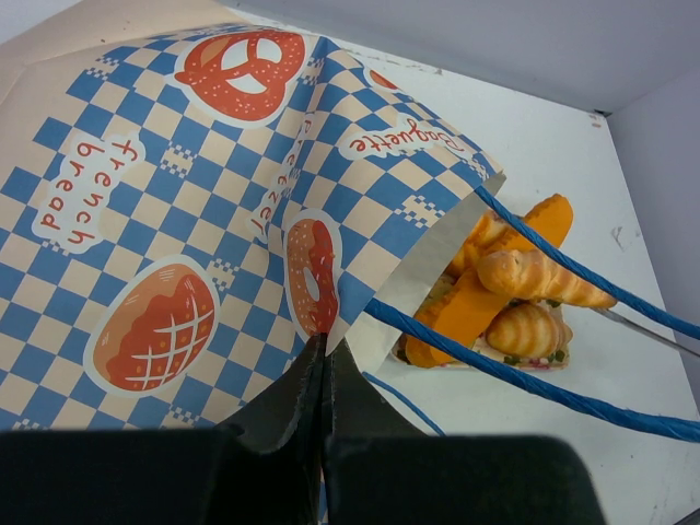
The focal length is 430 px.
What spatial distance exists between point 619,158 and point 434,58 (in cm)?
49.6

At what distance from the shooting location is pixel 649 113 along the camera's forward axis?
0.83 meters

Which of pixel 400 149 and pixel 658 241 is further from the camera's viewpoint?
pixel 658 241

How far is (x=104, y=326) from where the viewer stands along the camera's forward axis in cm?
16.8

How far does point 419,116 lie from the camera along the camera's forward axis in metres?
0.17

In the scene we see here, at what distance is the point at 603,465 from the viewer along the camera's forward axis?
0.57 m

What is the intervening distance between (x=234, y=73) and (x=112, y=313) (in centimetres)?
11.2

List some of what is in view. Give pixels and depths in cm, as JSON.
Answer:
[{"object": "paper bag", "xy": [164, 219], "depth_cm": 17.6}]

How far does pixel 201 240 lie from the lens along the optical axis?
0.18m

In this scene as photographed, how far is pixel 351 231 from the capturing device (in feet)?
0.46

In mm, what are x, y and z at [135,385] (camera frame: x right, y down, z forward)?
(-88, 47, 167)

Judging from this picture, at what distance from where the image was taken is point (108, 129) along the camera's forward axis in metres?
0.17

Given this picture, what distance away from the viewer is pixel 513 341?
50.4 cm

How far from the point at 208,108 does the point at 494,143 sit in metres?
0.55

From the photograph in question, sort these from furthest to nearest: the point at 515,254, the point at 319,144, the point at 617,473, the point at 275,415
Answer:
the point at 617,473 > the point at 515,254 > the point at 319,144 > the point at 275,415

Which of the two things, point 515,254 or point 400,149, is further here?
point 515,254

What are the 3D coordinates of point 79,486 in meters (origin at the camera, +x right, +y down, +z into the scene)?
(-0.020, 0.016, 0.030)

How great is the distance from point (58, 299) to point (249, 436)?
0.461 ft
